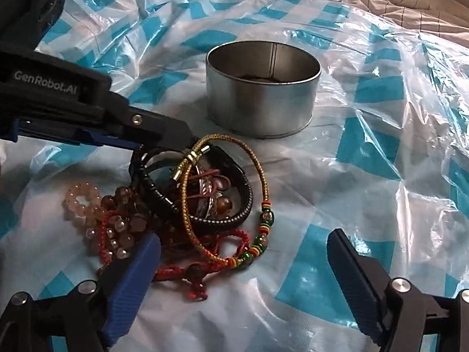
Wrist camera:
| camera-to-tin distance | 18.1 centimeters |
| true width of the tin | 8.9 centimeters |
